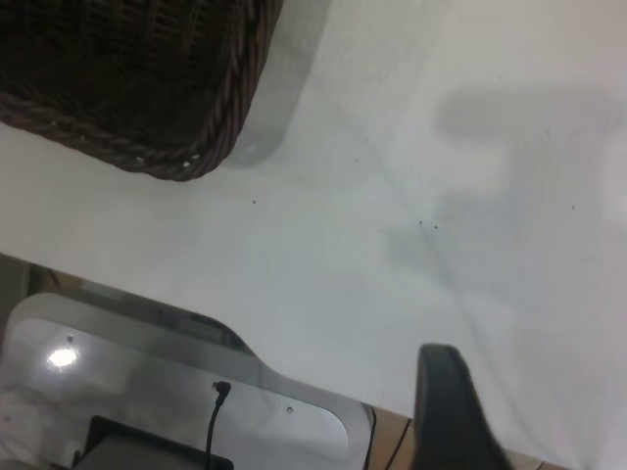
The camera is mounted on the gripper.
1. Of the spot at pixel (400,439) and the spot at pixel (101,107), which lies nearer to the camera? Answer in JSON.
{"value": "spot at pixel (101,107)"}
2. How far is the spot at pixel (318,193) from where the picture was taken, in cm? Answer in JSON.
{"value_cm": 37}
3. Range to the spot at pixel (116,281), in cm? Answer in JSON.
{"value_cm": 41}
4. how far between the spot at pixel (54,80) and the spot at pixel (400,439)
[cm] Answer in JSON.
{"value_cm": 109}
5. Estimate depth: the spot at pixel (206,73). [cm] Answer in JSON.
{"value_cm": 36}
